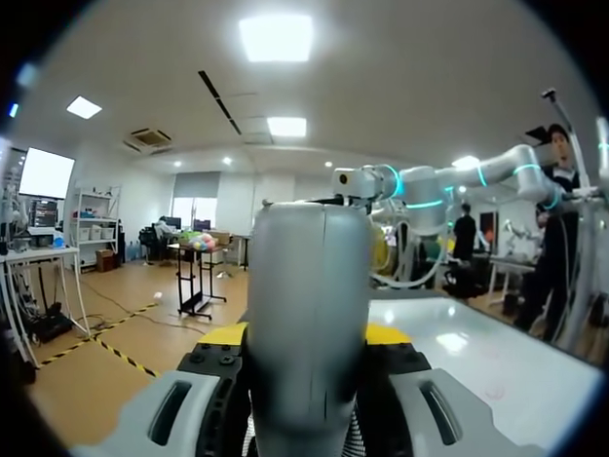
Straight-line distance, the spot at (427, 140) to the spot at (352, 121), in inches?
~53.5 inches

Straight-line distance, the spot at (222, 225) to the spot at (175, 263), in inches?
~58.5 inches

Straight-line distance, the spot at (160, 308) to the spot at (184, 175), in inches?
~156.9 inches

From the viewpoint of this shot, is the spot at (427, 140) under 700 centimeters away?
yes

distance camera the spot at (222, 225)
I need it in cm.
~470.3 centimeters

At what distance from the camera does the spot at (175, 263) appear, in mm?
~4112 millimeters

